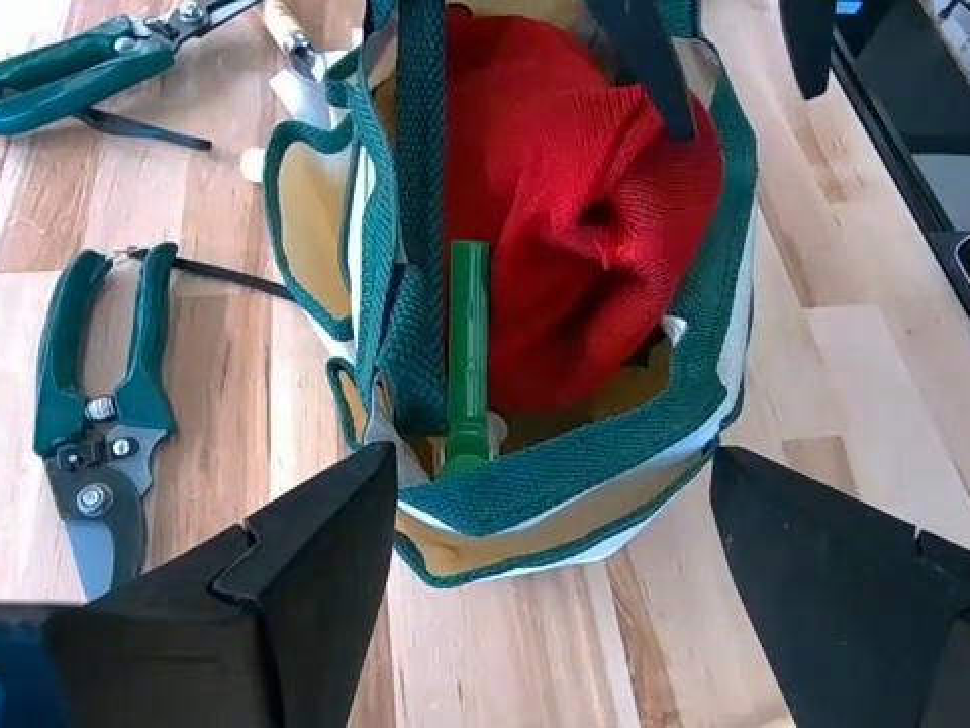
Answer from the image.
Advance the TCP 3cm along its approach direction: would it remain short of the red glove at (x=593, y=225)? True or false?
true
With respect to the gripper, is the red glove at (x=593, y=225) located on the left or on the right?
right
